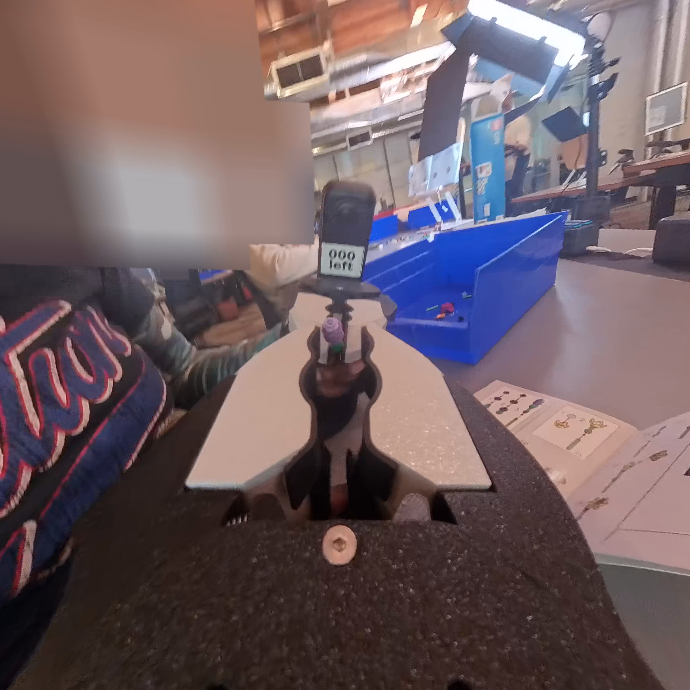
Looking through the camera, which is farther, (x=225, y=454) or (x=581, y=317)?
(x=581, y=317)

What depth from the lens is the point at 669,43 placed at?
3.608 metres

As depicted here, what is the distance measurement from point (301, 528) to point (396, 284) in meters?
0.466

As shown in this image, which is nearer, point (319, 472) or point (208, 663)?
point (208, 663)

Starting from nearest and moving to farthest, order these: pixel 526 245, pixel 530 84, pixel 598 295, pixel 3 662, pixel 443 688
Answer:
pixel 443 688 < pixel 3 662 < pixel 526 245 < pixel 598 295 < pixel 530 84

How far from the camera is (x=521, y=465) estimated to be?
6.8cm

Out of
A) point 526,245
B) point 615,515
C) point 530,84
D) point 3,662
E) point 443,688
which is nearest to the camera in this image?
point 443,688

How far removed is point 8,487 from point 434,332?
0.323m

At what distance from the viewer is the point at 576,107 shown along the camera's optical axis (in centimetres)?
435.9

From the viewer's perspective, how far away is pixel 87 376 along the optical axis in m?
0.216

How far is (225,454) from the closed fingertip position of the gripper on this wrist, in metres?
0.087

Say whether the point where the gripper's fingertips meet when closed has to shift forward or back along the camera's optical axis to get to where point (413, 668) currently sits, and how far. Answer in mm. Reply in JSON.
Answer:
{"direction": "back", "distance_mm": 107}

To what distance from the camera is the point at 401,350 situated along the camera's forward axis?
0.107m

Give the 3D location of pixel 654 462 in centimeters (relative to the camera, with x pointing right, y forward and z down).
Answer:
(14.3, 13.4, 5.4)

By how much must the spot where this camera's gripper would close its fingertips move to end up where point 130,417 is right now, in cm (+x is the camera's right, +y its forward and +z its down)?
(-17.0, 8.7, 6.6)

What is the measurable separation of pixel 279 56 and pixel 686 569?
541.7 cm

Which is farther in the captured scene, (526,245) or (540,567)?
(526,245)

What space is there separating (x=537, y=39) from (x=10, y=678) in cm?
115.6

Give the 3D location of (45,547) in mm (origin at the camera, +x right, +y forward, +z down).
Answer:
(-167, 162, 113)

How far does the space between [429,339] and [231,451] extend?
0.276 meters

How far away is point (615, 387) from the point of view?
0.225 m

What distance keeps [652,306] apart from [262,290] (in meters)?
1.016

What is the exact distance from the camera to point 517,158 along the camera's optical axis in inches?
136.67

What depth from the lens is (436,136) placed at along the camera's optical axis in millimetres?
1162

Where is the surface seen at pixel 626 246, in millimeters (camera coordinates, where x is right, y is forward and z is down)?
(507, 520, -177)

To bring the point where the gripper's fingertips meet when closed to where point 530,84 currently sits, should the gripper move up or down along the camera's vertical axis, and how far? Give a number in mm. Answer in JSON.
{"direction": "up", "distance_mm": 592}

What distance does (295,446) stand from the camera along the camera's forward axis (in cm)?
7.1
